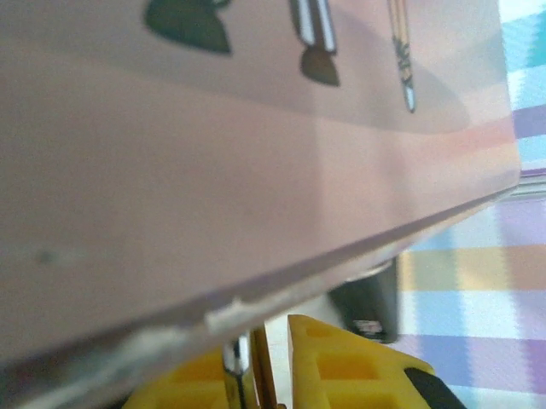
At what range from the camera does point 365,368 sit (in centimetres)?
7.1

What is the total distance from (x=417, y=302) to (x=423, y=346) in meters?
0.086

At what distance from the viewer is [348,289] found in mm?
366

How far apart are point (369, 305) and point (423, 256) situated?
0.423m

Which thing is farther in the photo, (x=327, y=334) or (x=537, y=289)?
(x=537, y=289)

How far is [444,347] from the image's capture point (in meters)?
0.657

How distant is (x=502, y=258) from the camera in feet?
2.191

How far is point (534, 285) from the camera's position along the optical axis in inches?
24.78

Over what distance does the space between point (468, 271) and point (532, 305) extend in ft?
0.381

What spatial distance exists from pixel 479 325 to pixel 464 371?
0.093 m

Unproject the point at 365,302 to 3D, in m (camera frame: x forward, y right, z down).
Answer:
(0.376, 0.110, 0.109)

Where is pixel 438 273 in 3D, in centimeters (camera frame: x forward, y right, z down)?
(71.1, 36.3, 14.4)

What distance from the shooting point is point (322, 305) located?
37.9 centimetres

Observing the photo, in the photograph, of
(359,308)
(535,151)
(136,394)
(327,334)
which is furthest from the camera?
(535,151)

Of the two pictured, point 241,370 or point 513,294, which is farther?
point 513,294

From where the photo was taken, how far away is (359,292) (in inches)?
14.34

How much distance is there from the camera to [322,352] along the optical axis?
0.227 feet
